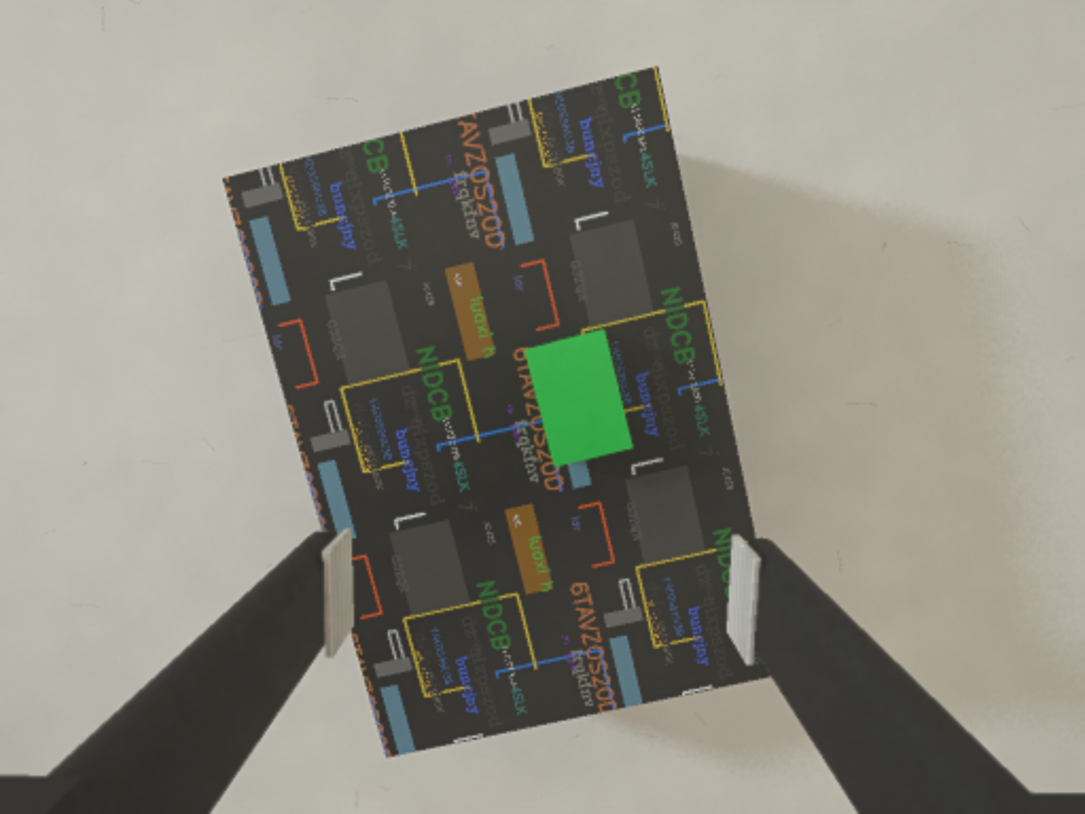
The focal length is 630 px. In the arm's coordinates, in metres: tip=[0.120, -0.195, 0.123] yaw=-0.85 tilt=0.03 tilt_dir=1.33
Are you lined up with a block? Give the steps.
Block: at (579, 397)
Where the gripper would land: (544, 519)
Gap right in the picture ≈ 0.009 m
Gap up in the picture ≈ 0.037 m
Picture right, in the arm's axes = (cos(yaw), sin(yaw)) = (cos(-0.85), sin(-0.85)) = (0.660, -0.751)
Picture up, in the arm's axes = (-sin(yaw), cos(yaw)) = (0.751, 0.660)
Move = gap right * picture right + gap up * picture up = 0.009 * (0.660, -0.751) + 0.037 * (0.751, 0.660) = (0.034, 0.018) m
Goal = tip + move = (0.120, -0.195) + (0.034, 0.018) = (0.154, -0.177) m
Distance to move = sqrt(0.034^2 + 0.018^2) = 0.038 m
Lined up (within 0.02 m)? 0.038 >= 0.02, so no
